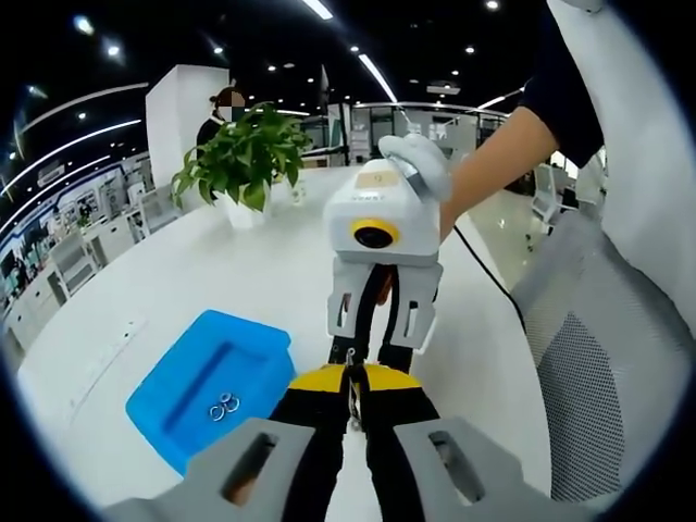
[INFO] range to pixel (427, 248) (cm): 14.0
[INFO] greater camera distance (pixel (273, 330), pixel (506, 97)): pixel (506, 97)
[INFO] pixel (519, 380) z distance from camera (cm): 17.2
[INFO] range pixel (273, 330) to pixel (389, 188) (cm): 16.5
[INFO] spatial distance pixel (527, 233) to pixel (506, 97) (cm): 430.1
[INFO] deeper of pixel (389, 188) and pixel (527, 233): pixel (527, 233)
